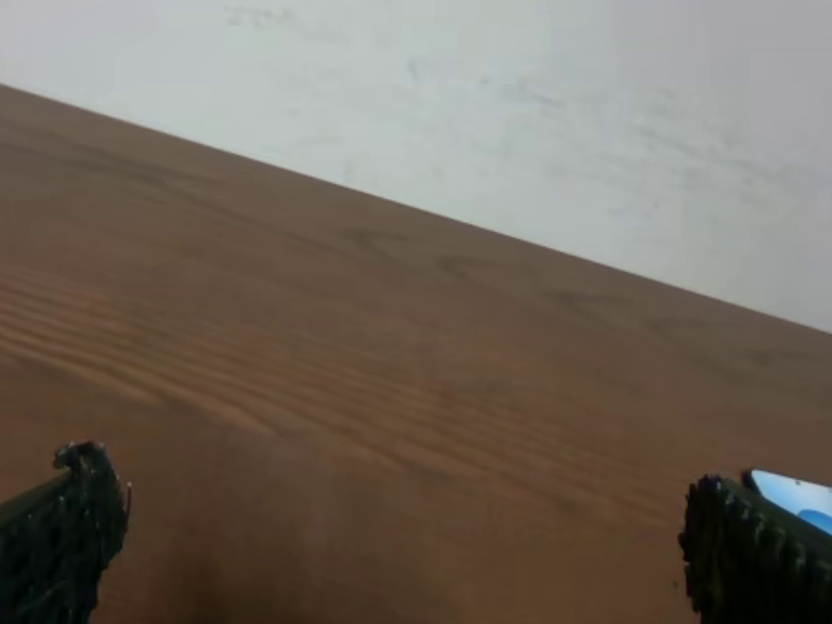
How far does the TCP still need to travel forward to reach the level of the phone?
(A) 21.3 cm
(B) 10.5 cm
-> A
Where does the phone sit, left or right, with respect to the gripper?
(A) right
(B) left
-> A
